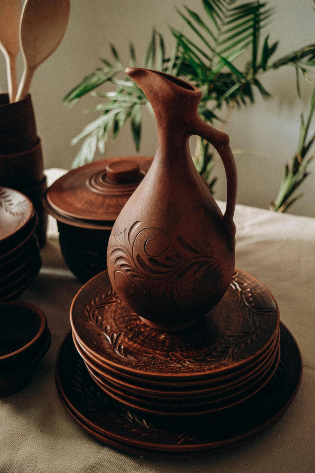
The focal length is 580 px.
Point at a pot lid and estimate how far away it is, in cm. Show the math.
Position in the image: (97, 188)
Opposite edges: (52, 207), (151, 162)
Size in the image = sqrt((151 - 52)^2 + (207 - 162)^2) = 109 px
Physical size: about 15.6 cm
Distance = focal length * physical size / size in the image = 580 * 15.6 / 109 = 83.0 cm
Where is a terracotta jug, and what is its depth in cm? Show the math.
Position in the image: (173, 219)
Opposite edges: (169, 330), (179, 81)
Size in the image = sqrt((179 - 169)^2 + (330 - 81)^2) = 249 px
Physical size: about 25.4 cm
Distance = focal length * physical size / size in the image = 580 * 25.4 / 249 = 59.2 cm
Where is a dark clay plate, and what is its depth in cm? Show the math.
Position in the image: (169, 427)
Opposite edges: (69, 412), (289, 405)
Size in the image = sqrt((289 - 69)^2 + (412 - 405)^2) = 220 px
Physical size: about 22.6 cm
Distance = focal length * physical size / size in the image = 580 * 22.6 / 220 = 59.6 cm
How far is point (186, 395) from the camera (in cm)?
56.3
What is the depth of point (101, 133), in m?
1.18
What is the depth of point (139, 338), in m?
0.63
